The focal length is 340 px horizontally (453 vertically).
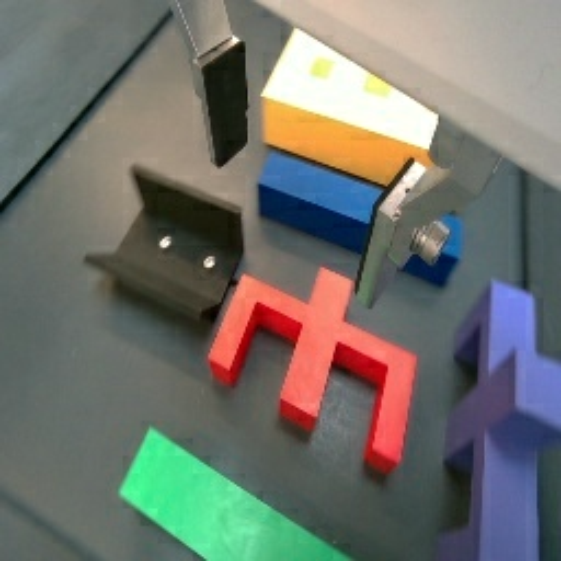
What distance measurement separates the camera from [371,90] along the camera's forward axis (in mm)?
384

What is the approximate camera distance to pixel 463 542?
8.26 inches

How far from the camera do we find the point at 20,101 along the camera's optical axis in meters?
0.41

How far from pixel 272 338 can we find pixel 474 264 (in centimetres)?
21.7

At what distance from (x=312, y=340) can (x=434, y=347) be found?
121mm

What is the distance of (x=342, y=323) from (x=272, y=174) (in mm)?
140

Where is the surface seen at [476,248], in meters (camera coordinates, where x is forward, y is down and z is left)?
(0.359, -0.025, -0.214)

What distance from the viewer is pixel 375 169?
0.39m

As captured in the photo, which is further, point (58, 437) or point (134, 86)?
point (134, 86)

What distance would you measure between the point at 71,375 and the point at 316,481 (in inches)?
8.74

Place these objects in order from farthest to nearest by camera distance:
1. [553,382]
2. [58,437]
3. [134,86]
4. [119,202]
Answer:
[134,86] → [119,202] → [58,437] → [553,382]

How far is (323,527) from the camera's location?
0.828 feet

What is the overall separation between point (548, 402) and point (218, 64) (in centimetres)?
21.9

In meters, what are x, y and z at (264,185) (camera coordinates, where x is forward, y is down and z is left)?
(0.347, -0.072, 0.010)

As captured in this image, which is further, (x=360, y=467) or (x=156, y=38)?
(x=156, y=38)

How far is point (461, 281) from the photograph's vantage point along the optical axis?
342 millimetres

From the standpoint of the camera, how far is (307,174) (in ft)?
1.16

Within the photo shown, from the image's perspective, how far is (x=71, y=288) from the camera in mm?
337

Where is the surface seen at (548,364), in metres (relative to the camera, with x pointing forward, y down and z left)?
(0.198, 0.037, -0.161)

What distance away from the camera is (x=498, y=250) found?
35.7 cm

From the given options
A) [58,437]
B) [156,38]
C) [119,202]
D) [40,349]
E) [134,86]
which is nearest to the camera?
[58,437]

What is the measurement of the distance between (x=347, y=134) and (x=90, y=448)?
0.33 m

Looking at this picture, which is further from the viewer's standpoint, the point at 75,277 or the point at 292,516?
the point at 75,277
